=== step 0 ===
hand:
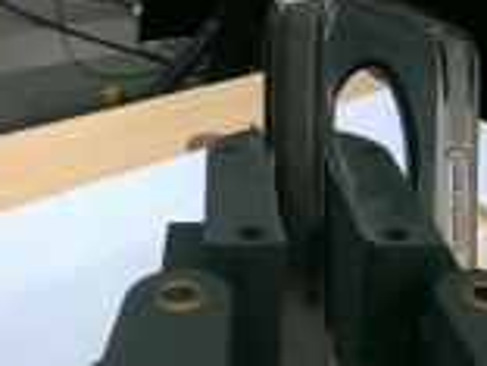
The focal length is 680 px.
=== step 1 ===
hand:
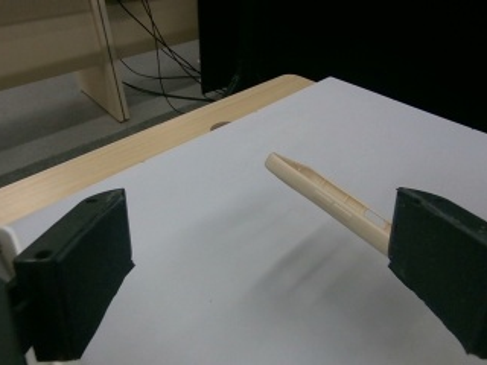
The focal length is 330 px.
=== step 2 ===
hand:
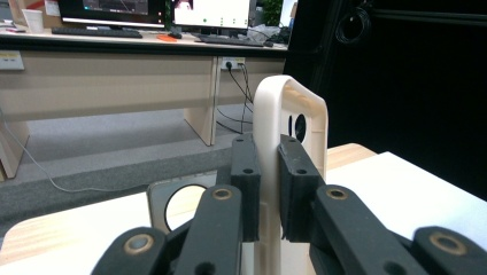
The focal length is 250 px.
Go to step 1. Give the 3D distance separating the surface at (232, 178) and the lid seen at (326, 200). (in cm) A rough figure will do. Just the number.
21

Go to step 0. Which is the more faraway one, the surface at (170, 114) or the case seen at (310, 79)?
surface at (170, 114)

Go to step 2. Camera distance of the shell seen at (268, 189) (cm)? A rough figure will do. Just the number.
10

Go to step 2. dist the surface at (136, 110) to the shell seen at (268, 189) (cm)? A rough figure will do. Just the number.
160

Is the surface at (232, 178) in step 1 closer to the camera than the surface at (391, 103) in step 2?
Yes

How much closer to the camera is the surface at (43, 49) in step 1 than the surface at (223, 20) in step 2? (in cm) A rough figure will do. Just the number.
48

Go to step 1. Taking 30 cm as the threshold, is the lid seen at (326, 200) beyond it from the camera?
No

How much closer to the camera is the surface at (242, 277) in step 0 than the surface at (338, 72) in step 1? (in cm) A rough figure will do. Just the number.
111

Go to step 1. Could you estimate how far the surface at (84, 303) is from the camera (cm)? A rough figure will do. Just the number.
7

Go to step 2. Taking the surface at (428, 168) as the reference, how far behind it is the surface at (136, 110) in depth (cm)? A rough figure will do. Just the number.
50

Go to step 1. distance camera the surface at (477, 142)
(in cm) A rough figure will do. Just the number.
45

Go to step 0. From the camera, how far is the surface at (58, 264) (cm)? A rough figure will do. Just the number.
39

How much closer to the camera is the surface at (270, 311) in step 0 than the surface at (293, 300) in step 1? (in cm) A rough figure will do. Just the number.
20

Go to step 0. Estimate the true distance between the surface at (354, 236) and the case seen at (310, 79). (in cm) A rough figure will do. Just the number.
3

